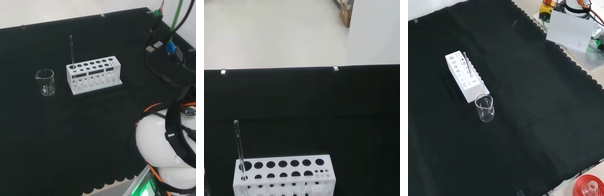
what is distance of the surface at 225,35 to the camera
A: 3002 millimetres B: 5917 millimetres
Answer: A
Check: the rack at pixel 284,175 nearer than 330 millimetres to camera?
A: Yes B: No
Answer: B
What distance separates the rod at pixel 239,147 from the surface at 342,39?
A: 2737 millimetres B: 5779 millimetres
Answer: A
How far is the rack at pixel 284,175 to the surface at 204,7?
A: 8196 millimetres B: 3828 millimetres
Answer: B
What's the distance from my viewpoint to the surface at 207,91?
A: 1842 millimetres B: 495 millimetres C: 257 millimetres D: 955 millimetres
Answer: D
